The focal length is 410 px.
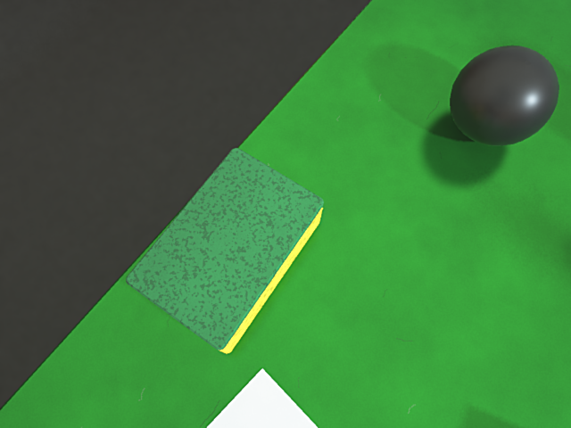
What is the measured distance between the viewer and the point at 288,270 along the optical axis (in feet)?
0.90

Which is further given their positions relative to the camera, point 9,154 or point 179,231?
point 9,154

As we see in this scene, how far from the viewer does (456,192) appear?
296mm

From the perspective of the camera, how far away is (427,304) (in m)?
0.27

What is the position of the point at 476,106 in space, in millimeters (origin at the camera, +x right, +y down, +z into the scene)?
(124, -70, 268)

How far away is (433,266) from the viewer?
0.28 meters

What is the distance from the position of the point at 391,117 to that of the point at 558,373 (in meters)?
0.20

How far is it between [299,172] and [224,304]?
116mm

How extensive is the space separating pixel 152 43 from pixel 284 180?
1.19m

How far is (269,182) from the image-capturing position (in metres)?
0.26

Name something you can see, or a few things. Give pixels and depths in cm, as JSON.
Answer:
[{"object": "sponge", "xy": [227, 249], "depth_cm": 24.3}]

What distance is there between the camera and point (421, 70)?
1.105 feet

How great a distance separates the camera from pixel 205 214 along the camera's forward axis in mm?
251

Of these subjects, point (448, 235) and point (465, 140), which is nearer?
point (448, 235)

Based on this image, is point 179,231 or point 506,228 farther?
point 506,228

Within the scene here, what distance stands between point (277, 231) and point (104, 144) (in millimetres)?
1029

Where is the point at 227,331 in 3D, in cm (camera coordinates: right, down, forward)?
(-3.2, 6.4, 22.6)

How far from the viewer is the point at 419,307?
0.873 ft
